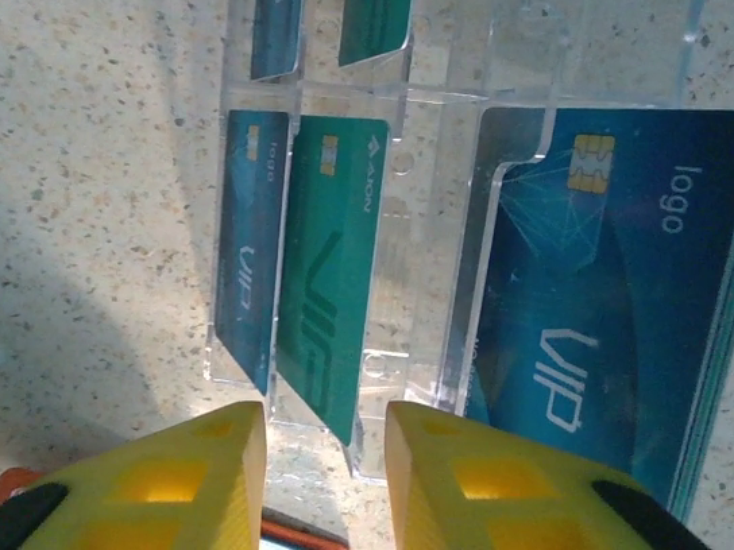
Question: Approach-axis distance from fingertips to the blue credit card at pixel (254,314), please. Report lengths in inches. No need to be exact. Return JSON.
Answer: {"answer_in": 3}

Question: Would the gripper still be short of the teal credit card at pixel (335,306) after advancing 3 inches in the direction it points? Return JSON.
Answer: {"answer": false}

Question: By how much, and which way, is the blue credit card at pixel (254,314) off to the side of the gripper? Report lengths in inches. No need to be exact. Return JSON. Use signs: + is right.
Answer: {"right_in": -1}

